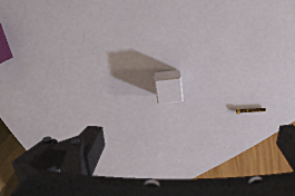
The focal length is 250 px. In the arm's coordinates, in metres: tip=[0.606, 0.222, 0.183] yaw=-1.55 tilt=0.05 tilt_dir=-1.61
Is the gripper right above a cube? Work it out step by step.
Cube: at (168, 87)
Spot straight below the gripper: (180, 84)
Gap right in the picture ≈ -0.010 m
Gap up in the picture ≈ -0.003 m
Picture right, in the arm's axes = (cos(yaw), sin(yaw)) = (cos(-1.55), sin(-1.55)) = (0.021, -1.000)
Picture up, in the arm's axes = (-sin(yaw), cos(yaw)) = (1.000, 0.021)
Move = gap right × picture right + gap up × picture up = -0.010 × (0.021, -1.000) + (-0.003) × (1.000, 0.021) = (-0.003, 0.010) m
New position = tip + move = (0.606, 0.222) + (-0.003, 0.010) = (0.603, 0.232) m
Length of the move = √((-0.003)² + 0.010²) = 0.010 m
Lined up (within 0.02 m)? 0.010 < 0.02, so yes
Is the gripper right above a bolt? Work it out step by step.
Bolt: at (250, 110)
Spot straight below the gripper: (180, 84)
Gap right in the picture ≈ 0.070 m
Gap up in the picture ≈ -0.035 m
Picture right, in the arm's axes = (cos(yaw), sin(yaw)) = (cos(-1.55), sin(-1.55)) = (0.021, -1.000)
Picture up, in the arm's axes = (-sin(yaw), cos(yaw)) = (1.000, 0.021)
Move = gap right × picture right + gap up × picture up = 0.070 × (0.021, -1.000) + (-0.035) × (1.000, 0.021) = (-0.034, -0.071) m
New position = tip + move = (0.606, 0.222) + (-0.034, -0.071) = (0.572, 0.151) m
Length of the move = √((-0.034)² + (-0.071)²) = 0.079 m
Lined up (within 0.02 m)? 0.079 ≥ 0.02, so no
